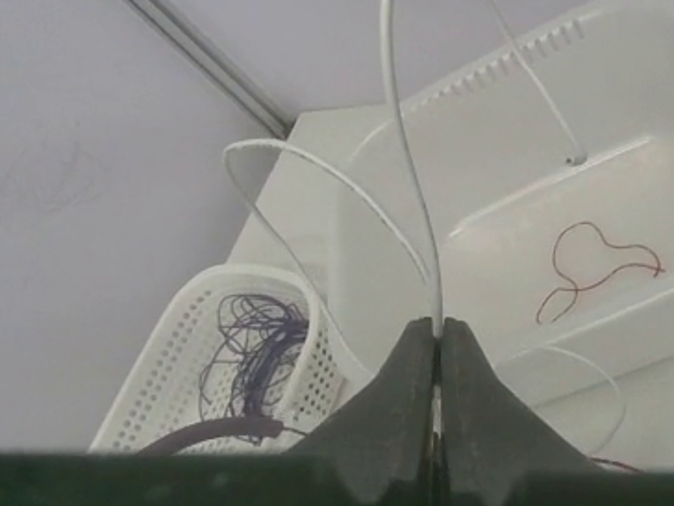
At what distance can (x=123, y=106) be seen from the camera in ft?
3.021

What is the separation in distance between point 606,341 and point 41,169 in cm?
65.5

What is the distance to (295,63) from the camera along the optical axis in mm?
930

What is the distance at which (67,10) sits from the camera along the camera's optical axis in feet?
2.847

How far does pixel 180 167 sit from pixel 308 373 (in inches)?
16.74

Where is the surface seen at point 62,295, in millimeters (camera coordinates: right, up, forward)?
(-312, -49, 880)

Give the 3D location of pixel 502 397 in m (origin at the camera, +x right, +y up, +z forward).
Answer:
(0.023, -0.020, 0.096)

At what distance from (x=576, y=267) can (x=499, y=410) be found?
1.865 ft

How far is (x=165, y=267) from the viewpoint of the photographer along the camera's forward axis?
975 millimetres

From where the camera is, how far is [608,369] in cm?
53.3

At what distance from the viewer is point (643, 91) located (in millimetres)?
601

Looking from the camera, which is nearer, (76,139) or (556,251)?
(556,251)

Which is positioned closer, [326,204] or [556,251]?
[556,251]

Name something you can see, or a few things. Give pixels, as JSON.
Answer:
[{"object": "thin white cable", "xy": [389, 58]}]

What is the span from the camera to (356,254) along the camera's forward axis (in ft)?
2.086

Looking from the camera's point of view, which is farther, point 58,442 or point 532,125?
point 58,442

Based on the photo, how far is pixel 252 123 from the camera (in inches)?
41.72

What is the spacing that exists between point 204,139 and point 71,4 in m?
0.227
